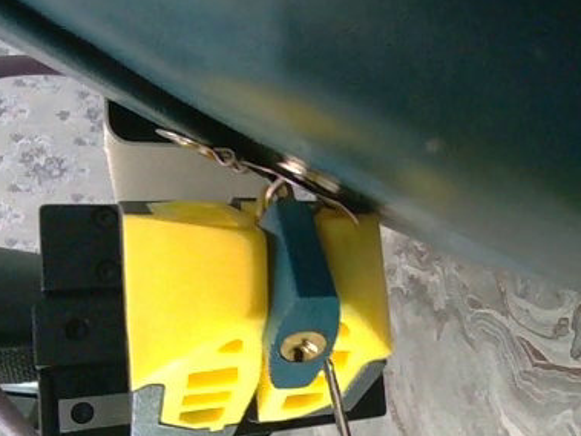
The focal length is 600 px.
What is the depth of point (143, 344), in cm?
11.1
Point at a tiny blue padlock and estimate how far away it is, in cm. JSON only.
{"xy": [304, 306], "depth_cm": 10.3}
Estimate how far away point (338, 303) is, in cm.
10.5
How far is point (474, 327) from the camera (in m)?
0.263
